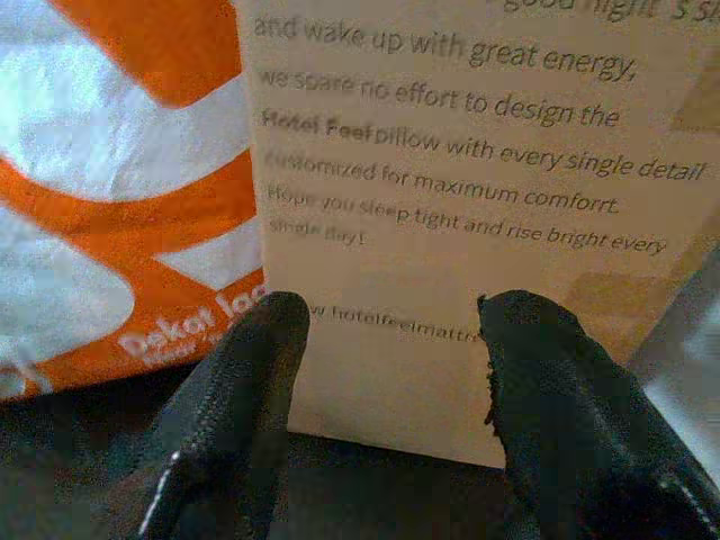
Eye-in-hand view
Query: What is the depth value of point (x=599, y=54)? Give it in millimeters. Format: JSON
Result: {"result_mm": 128}
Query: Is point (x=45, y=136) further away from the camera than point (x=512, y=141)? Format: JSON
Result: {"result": true}
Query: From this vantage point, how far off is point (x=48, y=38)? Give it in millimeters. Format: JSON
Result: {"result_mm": 172}
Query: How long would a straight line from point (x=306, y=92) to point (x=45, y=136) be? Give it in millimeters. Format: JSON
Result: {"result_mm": 126}
